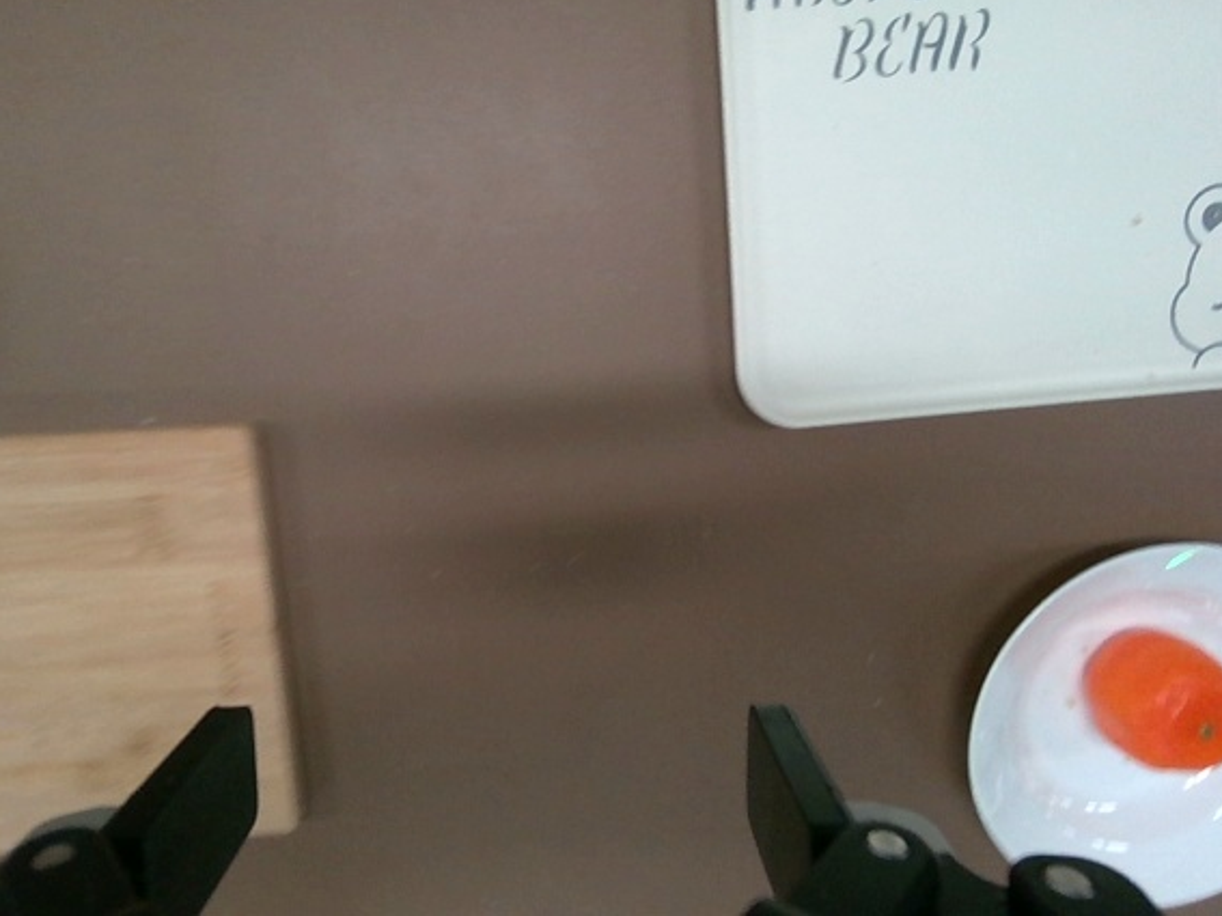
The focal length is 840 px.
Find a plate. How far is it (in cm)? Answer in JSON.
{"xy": [1059, 792], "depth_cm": 50.6}
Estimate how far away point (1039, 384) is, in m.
0.470
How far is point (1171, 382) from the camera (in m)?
0.473
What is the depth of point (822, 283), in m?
0.455
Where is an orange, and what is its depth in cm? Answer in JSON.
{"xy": [1160, 699], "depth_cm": 45.2}
